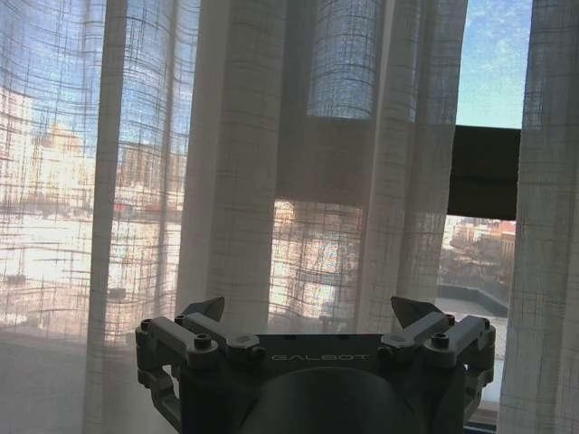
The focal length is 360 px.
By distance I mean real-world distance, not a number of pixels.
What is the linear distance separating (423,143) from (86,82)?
0.461m

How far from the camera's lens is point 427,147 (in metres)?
0.445

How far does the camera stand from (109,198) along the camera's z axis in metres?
0.456

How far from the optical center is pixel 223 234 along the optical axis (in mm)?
453

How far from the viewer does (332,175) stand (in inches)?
18.13

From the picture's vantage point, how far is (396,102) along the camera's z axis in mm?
436

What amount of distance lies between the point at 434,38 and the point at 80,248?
550mm

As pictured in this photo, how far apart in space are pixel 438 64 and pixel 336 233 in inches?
9.81

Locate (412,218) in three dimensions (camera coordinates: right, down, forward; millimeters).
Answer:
(152, -4, 447)

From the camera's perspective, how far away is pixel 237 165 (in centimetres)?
44.7

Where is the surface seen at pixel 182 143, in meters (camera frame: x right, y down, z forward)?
(-0.146, -0.105, 0.479)

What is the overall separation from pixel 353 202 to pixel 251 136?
0.154 m

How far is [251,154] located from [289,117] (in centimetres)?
7.0

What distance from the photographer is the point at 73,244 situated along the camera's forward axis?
49.8 centimetres

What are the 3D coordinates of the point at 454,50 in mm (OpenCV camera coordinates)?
(206, -216, 445)

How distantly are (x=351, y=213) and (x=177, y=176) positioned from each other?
0.775 feet

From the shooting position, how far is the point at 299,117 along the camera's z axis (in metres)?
0.461

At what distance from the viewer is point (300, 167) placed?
1.522 feet
